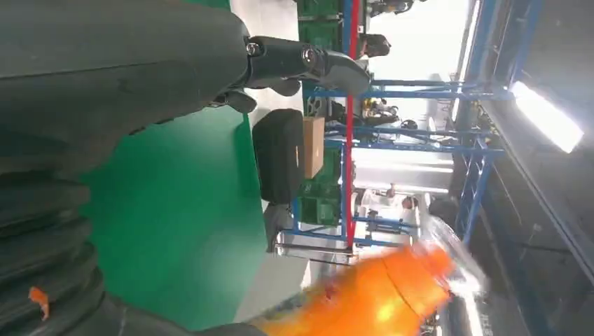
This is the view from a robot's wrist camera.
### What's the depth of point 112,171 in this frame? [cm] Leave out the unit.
37.0

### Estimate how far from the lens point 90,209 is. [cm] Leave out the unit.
34.1

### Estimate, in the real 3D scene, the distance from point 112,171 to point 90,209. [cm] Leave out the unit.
5.3

